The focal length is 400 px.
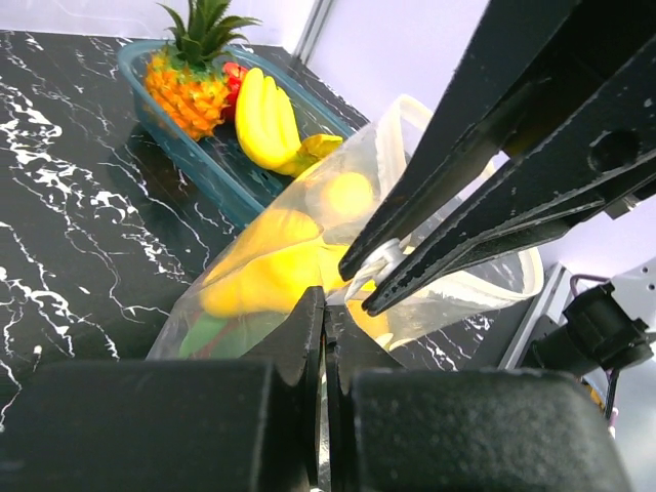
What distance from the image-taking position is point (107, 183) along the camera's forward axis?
420 mm

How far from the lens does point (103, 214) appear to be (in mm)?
392

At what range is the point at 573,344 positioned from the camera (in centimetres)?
48.0

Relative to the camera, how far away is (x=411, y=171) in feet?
0.37

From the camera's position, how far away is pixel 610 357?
0.44 metres

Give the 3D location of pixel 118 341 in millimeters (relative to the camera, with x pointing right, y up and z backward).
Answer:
(-169, -74, -318)

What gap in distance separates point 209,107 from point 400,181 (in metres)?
0.43

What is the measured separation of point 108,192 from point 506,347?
523 mm

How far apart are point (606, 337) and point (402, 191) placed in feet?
1.46

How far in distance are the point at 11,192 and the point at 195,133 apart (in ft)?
0.68

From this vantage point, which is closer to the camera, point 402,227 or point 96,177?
point 402,227

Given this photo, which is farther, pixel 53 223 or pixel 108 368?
pixel 53 223

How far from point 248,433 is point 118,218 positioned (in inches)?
16.59

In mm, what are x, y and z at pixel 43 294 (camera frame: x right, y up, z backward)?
(-229, -36, -317)

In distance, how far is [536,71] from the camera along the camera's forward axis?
0.09 metres

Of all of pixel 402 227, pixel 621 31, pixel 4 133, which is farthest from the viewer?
pixel 4 133

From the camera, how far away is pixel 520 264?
0.720 ft

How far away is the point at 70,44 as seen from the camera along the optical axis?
0.56 metres

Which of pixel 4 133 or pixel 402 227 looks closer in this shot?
pixel 402 227

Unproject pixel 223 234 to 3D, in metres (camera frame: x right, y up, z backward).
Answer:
(-0.118, 0.017, -0.446)

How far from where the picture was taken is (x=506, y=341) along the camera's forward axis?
547 millimetres

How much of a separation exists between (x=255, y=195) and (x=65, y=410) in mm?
493

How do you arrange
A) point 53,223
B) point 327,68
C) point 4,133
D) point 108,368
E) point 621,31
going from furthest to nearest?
point 327,68
point 4,133
point 53,223
point 621,31
point 108,368
